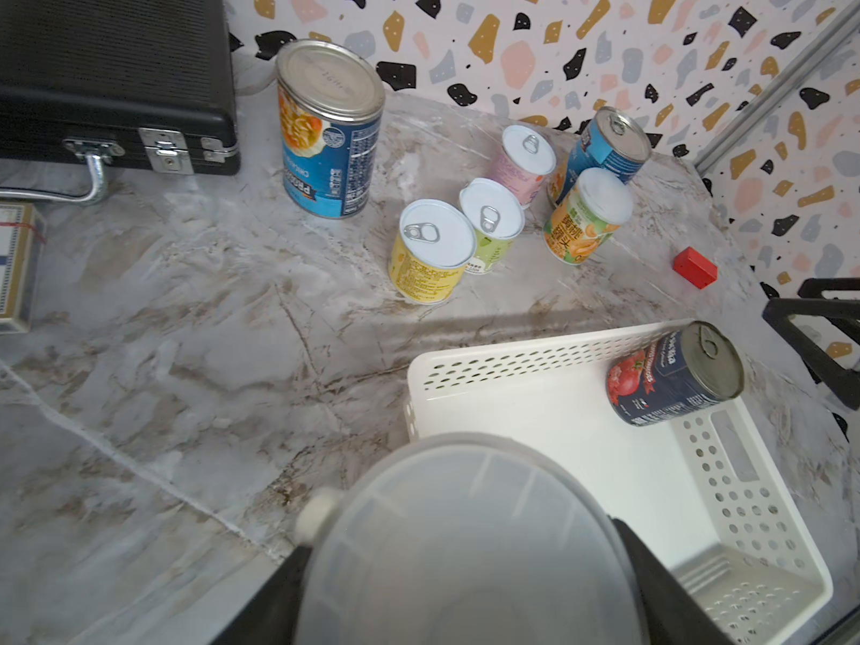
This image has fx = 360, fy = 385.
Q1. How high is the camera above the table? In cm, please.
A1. approximately 31.3 cm

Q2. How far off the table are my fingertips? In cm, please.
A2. approximately 21.3 cm

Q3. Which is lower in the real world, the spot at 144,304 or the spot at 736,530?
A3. the spot at 144,304

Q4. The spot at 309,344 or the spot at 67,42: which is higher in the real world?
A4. the spot at 67,42

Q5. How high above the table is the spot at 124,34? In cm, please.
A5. approximately 6.2 cm

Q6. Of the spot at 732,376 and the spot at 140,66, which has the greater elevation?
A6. the spot at 732,376

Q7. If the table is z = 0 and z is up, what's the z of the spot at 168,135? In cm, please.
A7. approximately 4.6 cm

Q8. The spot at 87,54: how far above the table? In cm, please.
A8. approximately 6.2 cm

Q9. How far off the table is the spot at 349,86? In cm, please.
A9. approximately 10.8 cm

